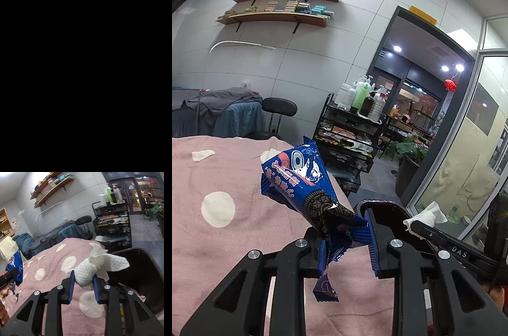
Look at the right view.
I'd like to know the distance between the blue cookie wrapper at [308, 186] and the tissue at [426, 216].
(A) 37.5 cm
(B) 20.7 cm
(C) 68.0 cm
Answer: B
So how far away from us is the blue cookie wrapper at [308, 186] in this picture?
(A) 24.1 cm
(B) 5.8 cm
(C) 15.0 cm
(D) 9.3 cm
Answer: D
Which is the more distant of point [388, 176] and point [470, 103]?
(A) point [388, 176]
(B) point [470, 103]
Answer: A
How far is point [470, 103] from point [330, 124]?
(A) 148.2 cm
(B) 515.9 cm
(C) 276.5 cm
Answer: A
